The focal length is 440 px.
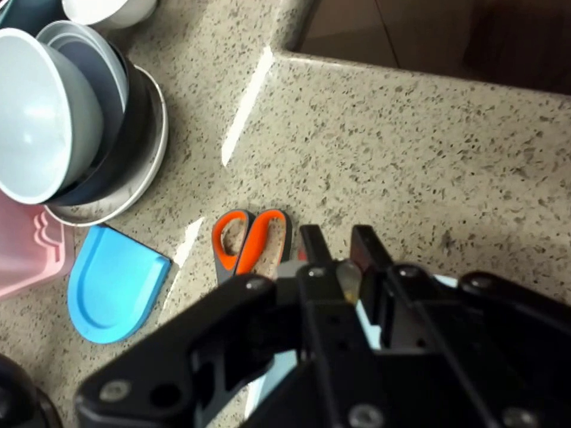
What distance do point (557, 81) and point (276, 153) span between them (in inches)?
40.82

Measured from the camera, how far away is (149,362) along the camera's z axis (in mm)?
89

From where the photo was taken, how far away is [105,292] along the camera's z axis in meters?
0.42

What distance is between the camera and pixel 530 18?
3.852ft

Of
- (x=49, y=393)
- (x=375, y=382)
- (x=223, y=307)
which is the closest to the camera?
(x=375, y=382)

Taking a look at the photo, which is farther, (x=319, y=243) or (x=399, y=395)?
(x=319, y=243)

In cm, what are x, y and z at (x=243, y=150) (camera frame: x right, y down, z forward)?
(-3.9, -5.9, 39.9)

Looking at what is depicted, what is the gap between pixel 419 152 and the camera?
1.090 ft

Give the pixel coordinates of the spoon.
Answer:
[348,280]

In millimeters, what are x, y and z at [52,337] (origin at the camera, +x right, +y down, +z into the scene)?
(-241, 128, 439)

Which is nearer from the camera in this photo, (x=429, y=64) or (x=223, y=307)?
(x=223, y=307)

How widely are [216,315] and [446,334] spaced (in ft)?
0.17

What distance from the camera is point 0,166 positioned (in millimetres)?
396

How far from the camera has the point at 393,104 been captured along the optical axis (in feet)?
1.15

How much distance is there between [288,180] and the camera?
372 mm

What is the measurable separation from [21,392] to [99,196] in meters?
0.18

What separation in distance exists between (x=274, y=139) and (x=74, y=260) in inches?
9.88

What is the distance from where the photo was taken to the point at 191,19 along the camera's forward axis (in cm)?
46.7
